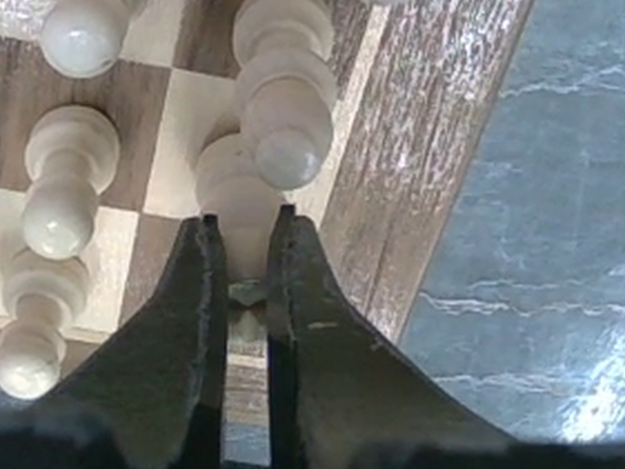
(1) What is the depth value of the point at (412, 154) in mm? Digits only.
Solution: 173
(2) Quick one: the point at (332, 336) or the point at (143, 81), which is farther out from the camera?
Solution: point at (143, 81)
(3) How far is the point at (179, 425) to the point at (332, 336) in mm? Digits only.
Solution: 26
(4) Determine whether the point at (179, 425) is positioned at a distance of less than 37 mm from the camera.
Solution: No
